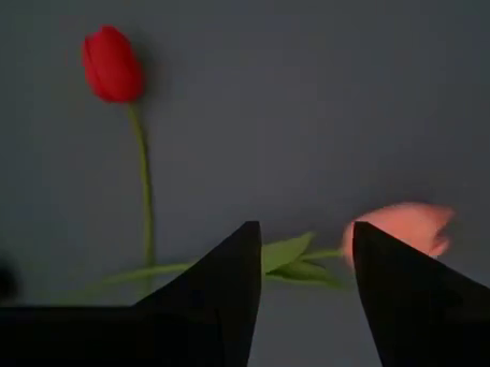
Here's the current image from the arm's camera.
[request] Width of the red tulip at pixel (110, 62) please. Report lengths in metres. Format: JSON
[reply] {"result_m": 0.033}
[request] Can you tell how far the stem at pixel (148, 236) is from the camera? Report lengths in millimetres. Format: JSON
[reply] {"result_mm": 263}
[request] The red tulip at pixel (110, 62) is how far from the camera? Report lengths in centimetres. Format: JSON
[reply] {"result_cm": 21.3}
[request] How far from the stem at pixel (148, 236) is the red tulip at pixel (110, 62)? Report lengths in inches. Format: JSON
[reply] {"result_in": 5.0}
